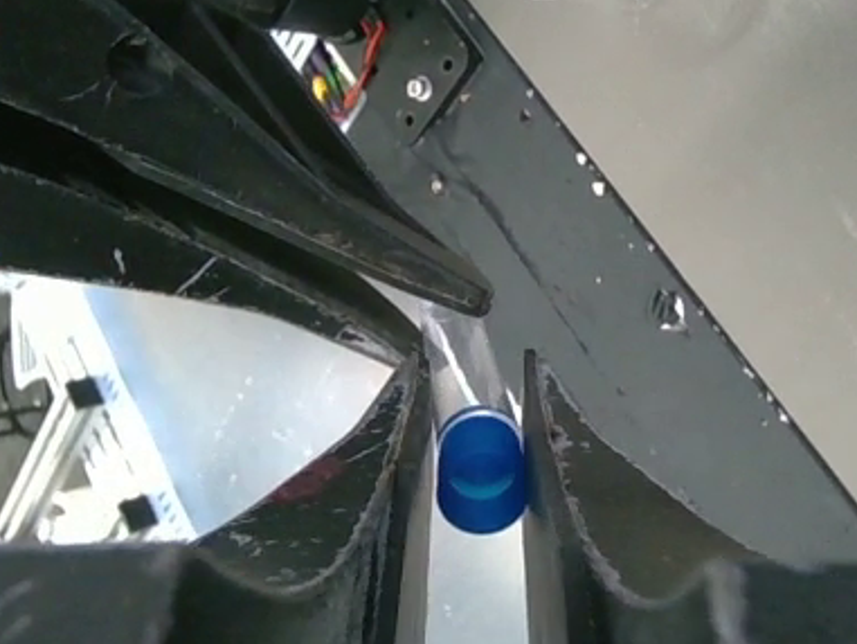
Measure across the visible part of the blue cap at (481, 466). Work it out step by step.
Real span ≈ 1.7 cm
Endpoints: (481, 408), (481, 532)
Apparent span = 532 − 408 = 124 px
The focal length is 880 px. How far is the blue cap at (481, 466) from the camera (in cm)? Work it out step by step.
Distance = focal length × real span / apparent span = 880 × 1.7 / 124 = 12.1 cm
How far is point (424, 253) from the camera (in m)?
0.165
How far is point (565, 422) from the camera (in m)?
0.111
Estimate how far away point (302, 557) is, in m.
0.071
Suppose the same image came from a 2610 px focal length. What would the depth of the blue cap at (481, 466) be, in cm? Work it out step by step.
Distance = focal length × real span / apparent span = 2610 × 1.7 / 124 = 35.8 cm
